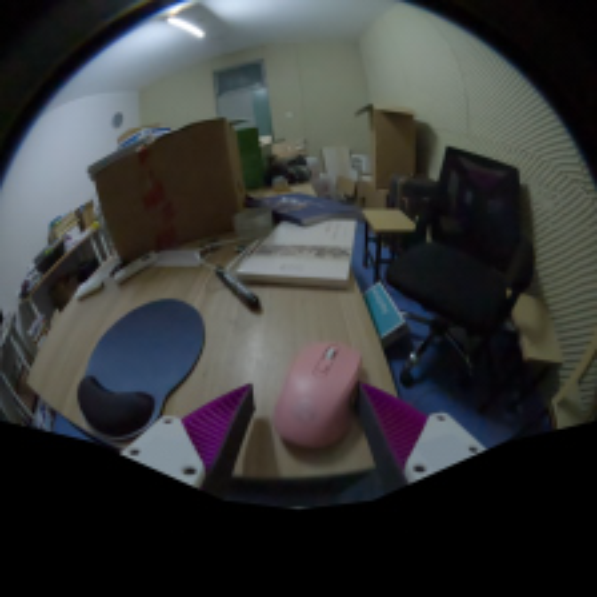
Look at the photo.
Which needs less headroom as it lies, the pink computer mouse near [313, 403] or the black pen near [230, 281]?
The black pen.

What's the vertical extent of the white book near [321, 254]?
18 millimetres.

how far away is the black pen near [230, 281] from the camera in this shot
354 millimetres.

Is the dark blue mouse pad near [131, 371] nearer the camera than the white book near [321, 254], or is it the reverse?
The dark blue mouse pad.

